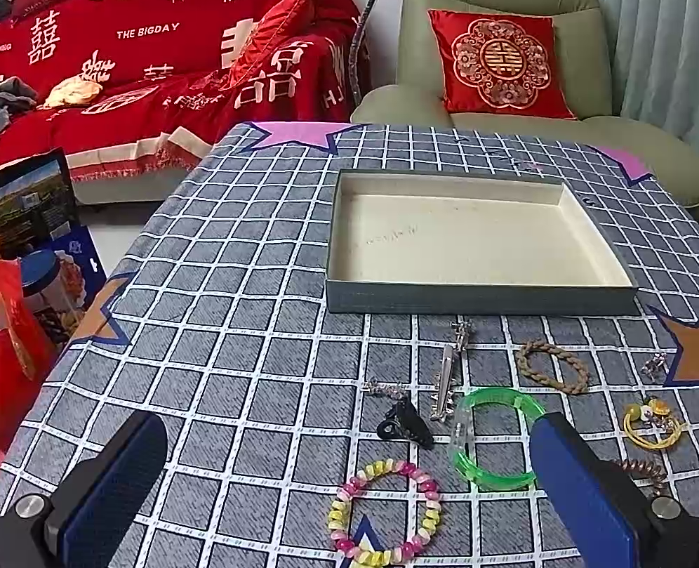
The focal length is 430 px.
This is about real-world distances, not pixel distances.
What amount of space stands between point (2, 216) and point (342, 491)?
0.680 meters

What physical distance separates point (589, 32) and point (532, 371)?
4.847 feet

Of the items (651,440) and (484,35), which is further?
(484,35)

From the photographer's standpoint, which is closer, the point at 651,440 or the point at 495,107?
the point at 651,440

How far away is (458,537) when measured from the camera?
220 mm

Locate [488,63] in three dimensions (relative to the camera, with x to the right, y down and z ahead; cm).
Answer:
(41.4, -65.5, 112.1)

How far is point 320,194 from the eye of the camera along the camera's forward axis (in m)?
0.527

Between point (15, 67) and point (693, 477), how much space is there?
8.832 feet

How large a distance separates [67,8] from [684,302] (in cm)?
238.6

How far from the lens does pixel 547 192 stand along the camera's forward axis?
0.506m

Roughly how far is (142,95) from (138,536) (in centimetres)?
142.2

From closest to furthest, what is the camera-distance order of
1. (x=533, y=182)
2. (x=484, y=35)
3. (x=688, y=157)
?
(x=533, y=182) → (x=688, y=157) → (x=484, y=35)

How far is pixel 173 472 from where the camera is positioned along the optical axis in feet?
0.821

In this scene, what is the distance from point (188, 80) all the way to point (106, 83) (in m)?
0.537

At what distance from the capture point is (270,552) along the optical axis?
0.699 feet

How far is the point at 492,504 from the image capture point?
0.771 ft

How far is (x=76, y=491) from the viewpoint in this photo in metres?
0.066

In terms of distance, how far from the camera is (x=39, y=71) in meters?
1.531

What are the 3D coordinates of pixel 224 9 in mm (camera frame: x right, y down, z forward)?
(-502, -1108, 1441)

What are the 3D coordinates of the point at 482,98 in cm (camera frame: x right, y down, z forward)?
(38.6, -53.7, 113.4)

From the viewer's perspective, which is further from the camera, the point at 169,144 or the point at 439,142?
the point at 169,144

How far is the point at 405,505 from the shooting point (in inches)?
9.37

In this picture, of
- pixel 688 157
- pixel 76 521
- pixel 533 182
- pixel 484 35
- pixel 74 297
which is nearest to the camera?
pixel 76 521
